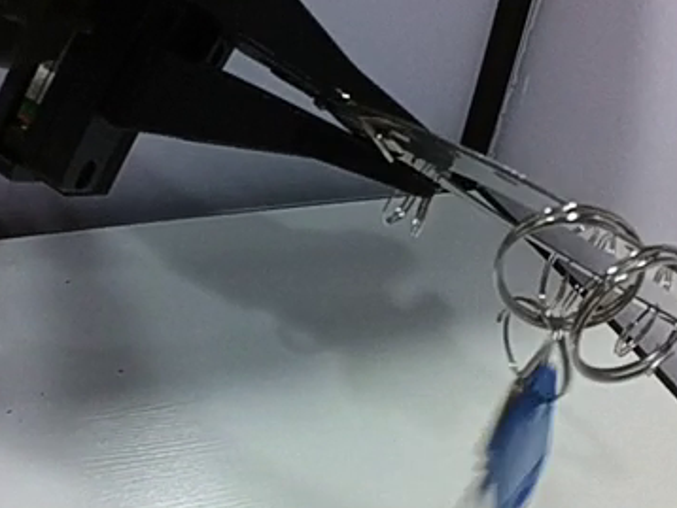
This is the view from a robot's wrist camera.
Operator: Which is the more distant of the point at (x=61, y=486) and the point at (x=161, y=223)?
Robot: point at (x=161, y=223)
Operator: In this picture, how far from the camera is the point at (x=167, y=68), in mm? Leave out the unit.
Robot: 135
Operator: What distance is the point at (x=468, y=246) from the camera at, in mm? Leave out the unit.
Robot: 748
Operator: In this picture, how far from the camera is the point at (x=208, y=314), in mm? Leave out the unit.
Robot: 582
